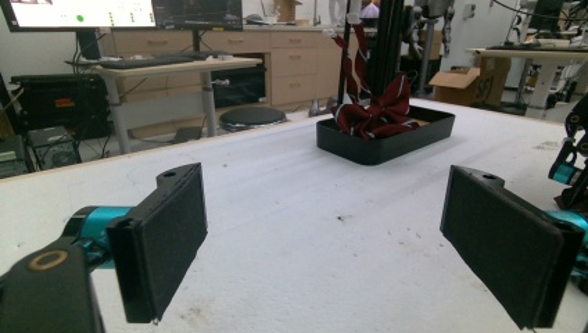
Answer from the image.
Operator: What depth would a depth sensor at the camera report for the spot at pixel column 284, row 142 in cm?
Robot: 40
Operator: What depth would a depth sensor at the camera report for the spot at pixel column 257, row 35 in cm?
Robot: 268
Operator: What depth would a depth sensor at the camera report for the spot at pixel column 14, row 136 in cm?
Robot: 130
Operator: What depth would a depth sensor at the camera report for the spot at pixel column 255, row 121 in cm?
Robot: 132
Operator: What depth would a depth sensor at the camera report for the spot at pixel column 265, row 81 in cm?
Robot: 288
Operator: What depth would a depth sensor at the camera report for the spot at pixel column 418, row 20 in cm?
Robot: 342
